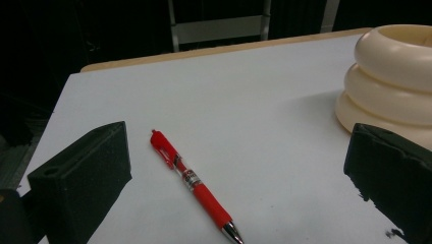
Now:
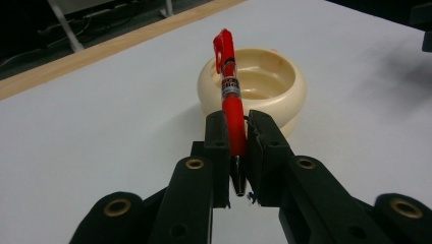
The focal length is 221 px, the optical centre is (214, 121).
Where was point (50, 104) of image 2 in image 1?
[185, 70]
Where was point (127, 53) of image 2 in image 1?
[251, 51]
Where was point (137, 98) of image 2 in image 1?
[260, 79]
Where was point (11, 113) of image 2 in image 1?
[156, 71]
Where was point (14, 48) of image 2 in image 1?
hidden
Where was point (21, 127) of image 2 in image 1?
[163, 80]
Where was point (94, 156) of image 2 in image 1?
[221, 108]
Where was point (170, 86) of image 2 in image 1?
[293, 77]
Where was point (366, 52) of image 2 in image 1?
out of view
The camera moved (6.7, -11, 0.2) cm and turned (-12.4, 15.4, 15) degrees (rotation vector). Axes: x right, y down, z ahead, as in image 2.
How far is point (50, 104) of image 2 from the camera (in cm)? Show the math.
Same point in image 1: (185, 70)
Lens distortion: small
With the camera's turn undone = (185, 70) rotated by (12.4, -15.4, -15) degrees = (94, 29)
Disparity in y = 29 − 104 = -75 px
Pixels from centre = 29 − 121 = -92 px
Depth = (focal length × move down − pixels from centre × move ahead) / disparity = (221 × (-11) − (-92) × 0.2) / (-75) = (-2431 − (-18.4)) / (-75) = -2412.6 / (-75) = 32.2 cm
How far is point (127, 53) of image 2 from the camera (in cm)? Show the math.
Same point in image 1: (251, 51)
Lens distortion: small
With the camera's turn undone = (251, 51) rotated by (12.4, -15.4, -15) degrees = (164, -7)
Disparity in y = -7 − 53 = -60 px
Pixels from centre = -7 − 121 = -128 px
Depth = (focal length × move down − pixels from centre × move ahead) / disparity = (221 × (-11) − (-128) × 0.2) / (-60) = (-2431 − (-25.6)) / (-60) = -2405.4 / (-60) = 40.1 cm
